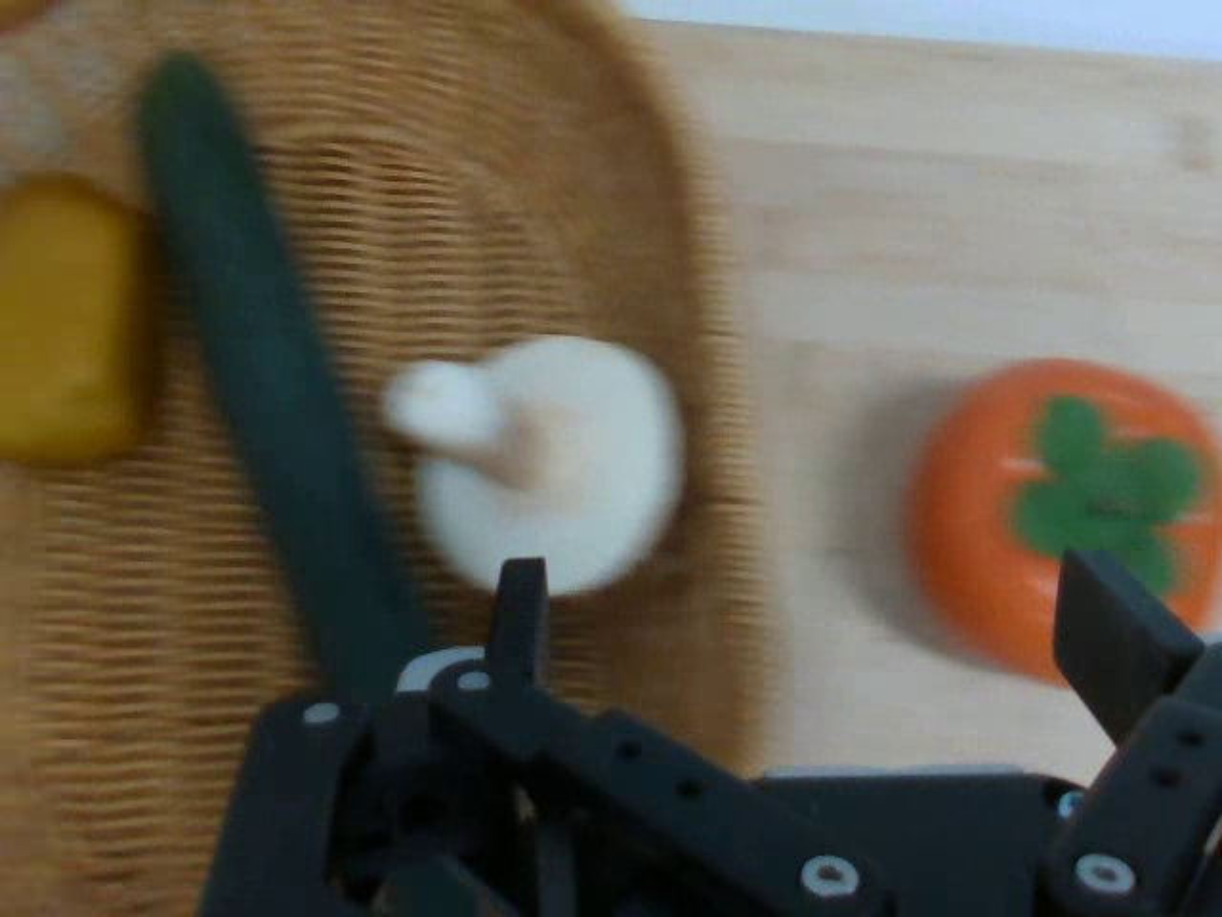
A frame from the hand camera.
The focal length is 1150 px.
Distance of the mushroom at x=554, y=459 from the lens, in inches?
12.3 inches

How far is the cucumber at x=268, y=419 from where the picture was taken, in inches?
12.5 inches

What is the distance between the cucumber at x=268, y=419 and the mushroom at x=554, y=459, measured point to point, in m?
0.080 meters

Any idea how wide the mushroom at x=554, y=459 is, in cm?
8.0 centimeters

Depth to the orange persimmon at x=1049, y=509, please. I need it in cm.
28.8 centimeters

